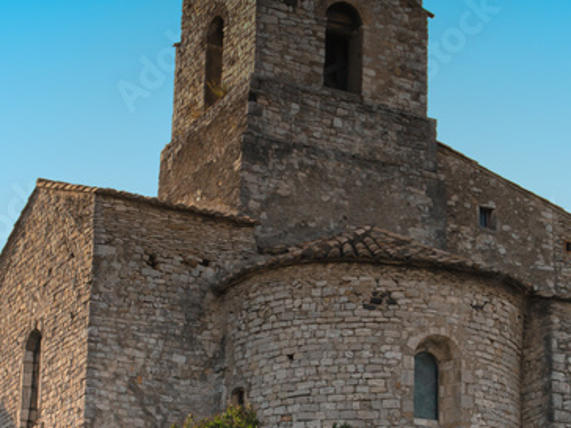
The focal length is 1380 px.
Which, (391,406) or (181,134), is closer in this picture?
(391,406)

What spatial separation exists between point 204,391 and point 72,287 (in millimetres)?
2952

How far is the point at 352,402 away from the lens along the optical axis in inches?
835

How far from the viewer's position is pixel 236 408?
21853mm

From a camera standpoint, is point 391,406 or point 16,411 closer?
point 391,406

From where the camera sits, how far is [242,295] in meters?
23.0

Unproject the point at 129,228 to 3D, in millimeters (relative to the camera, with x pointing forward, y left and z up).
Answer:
(23660, 2668, -247)

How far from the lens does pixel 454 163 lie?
27.9 metres

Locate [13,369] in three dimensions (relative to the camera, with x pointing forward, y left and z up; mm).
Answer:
(25944, 5144, -2932)

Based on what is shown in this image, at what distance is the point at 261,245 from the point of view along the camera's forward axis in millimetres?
24754

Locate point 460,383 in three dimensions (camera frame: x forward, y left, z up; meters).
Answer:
(21.60, -2.76, -2.67)

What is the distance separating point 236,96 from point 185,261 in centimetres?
418

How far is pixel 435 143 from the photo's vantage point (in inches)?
1085

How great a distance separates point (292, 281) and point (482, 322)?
314 cm

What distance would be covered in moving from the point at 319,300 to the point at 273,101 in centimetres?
573

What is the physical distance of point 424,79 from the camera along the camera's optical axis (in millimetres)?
28162

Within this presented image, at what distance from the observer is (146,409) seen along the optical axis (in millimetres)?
22842

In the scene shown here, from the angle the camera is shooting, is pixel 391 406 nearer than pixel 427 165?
Yes

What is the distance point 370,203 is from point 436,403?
5710mm

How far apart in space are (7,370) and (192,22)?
849 cm

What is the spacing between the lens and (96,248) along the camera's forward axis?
76.6 ft
